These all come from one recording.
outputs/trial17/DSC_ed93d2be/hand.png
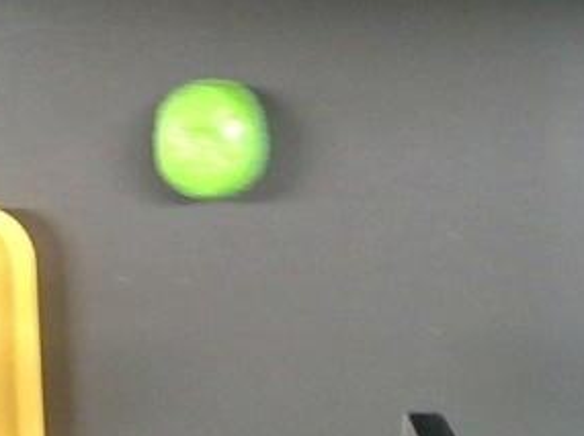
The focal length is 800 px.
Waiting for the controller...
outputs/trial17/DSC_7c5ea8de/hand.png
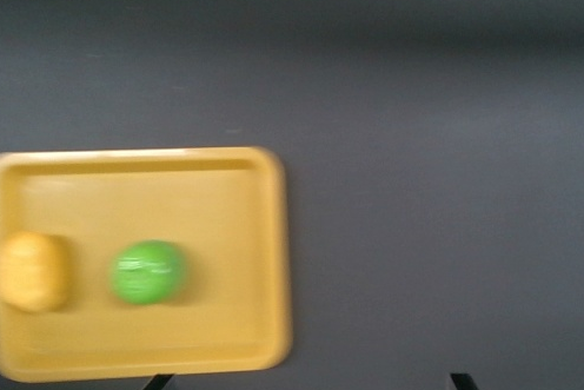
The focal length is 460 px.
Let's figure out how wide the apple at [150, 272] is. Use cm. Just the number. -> 8.0
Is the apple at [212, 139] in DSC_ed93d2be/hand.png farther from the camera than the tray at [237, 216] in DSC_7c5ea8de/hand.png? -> No.
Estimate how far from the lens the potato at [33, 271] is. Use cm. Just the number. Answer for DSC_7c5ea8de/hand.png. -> 50.0
